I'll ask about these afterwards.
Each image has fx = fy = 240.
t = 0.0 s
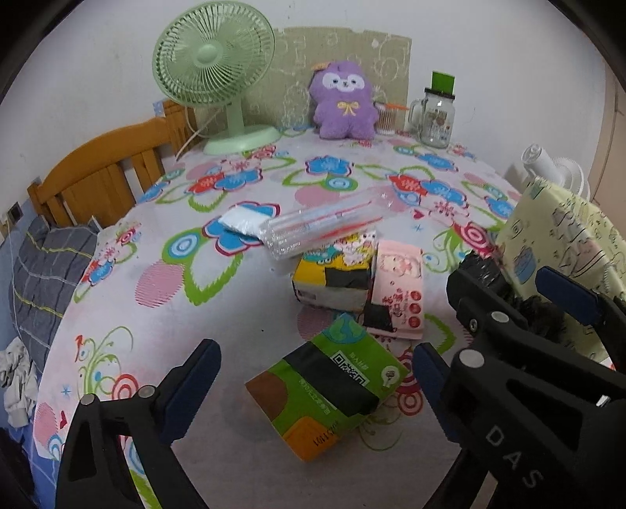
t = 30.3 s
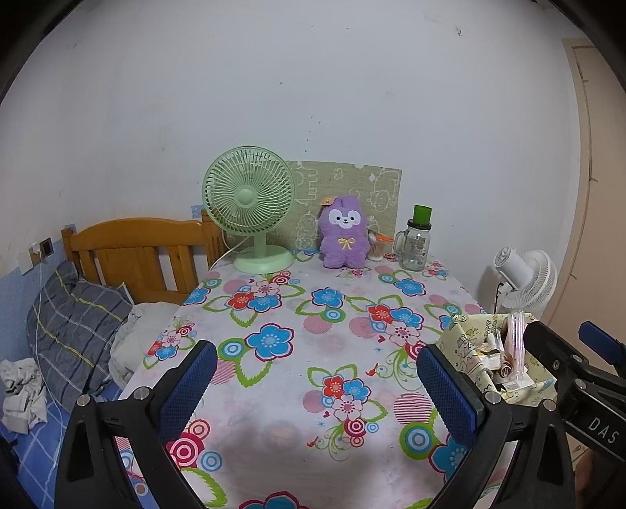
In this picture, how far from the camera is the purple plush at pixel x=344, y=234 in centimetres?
65.5
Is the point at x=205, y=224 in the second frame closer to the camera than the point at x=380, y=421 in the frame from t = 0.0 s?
No.
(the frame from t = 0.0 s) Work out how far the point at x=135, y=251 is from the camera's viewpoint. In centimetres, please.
22.5
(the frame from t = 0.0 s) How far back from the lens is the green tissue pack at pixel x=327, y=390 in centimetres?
11.0
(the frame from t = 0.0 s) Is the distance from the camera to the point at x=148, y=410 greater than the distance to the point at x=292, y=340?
No.
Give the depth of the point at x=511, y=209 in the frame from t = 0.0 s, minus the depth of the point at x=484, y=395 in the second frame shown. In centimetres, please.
22.0
